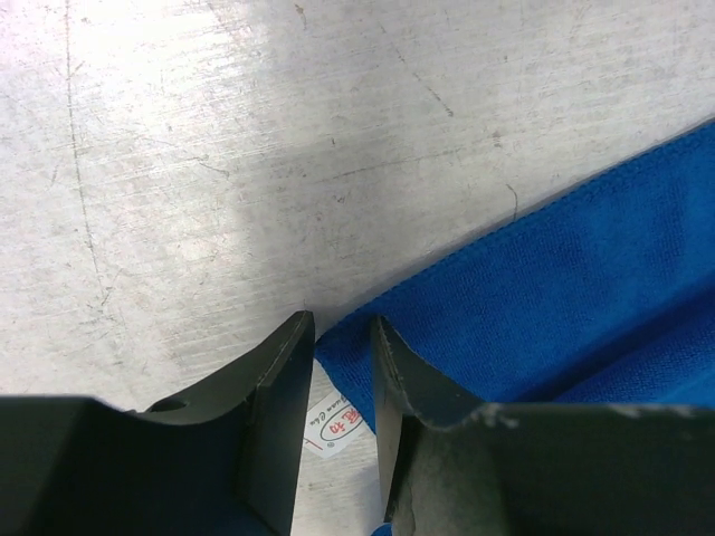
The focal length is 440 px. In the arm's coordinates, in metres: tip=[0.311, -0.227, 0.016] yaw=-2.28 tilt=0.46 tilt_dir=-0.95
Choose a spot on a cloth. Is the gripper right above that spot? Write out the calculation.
Cloth: pixel (582, 302)
Spot straight below the gripper: (340, 321)
Error right in the picture ≈ 0.086 m
Error up in the picture ≈ 0.004 m
Picture right, in the arm's axes = (cos(yaw), sin(yaw)) = (cos(-2.28), sin(-2.28)) = (-0.651, -0.759)
Picture up, in the arm's axes = (-sin(yaw), cos(yaw)) = (0.759, -0.651)
Move = error right × picture right + error up × picture up = 0.086 × (-0.651, -0.759) + 0.004 × (0.759, -0.651) = (-0.053, -0.068) m
Target = tip + move = (0.311, -0.227) + (-0.053, -0.068) = (0.258, -0.295) m
Length of the move = √((-0.053)² + (-0.068)²) = 0.086 m
Lined up (within 0.02 m)? 0.086 ≥ 0.02, so no
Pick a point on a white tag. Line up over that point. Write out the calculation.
White tag: pixel (333, 423)
Spot straight below the gripper: (340, 321)
Error right in the picture ≈ -0.003 m
Error up in the picture ≈ -0.052 m
Picture right, in the arm's axes = (cos(yaw), sin(yaw)) = (cos(-2.28), sin(-2.28)) = (-0.651, -0.759)
Picture up, in the arm's axes = (-sin(yaw), cos(yaw)) = (0.759, -0.651)
Move = error right × picture right + error up × picture up = -0.003 × (-0.651, -0.759) + (-0.052) × (0.759, -0.651) = (-0.038, 0.036) m
Target = tip + move = (0.311, -0.227) + (-0.038, 0.036) = (0.273, -0.191) m
Length of the move = √((-0.038)² + 0.036²) = 0.052 m
Already lined up (within 0.02 m)? 0.052 ≥ 0.02, so no
